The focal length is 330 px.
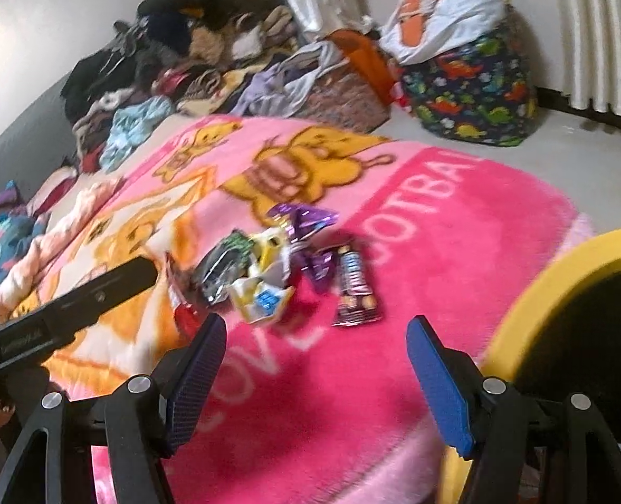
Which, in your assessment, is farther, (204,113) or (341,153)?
(204,113)

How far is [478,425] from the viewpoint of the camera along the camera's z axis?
64 mm

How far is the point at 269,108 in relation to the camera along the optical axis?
49.31 inches

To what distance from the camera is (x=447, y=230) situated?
242 millimetres

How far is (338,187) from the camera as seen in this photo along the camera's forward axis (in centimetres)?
33.3

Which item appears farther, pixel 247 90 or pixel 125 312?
pixel 247 90

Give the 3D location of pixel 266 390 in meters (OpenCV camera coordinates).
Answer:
(-0.030, 0.096, 0.207)

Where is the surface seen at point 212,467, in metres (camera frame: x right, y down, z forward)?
(-0.066, 0.146, 0.175)

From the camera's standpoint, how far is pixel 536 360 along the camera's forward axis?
0.448 ft

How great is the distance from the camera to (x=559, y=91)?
916mm

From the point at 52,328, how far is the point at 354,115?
140.0cm

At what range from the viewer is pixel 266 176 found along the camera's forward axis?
37.3 centimetres

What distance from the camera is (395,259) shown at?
246 mm

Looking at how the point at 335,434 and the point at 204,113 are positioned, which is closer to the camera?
the point at 335,434

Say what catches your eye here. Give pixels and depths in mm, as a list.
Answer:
- dark candy bar wrapper (354, 291): 223 mm

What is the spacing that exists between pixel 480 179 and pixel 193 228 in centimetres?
31.4

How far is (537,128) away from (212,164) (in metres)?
1.215

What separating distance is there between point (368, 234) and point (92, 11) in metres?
2.571
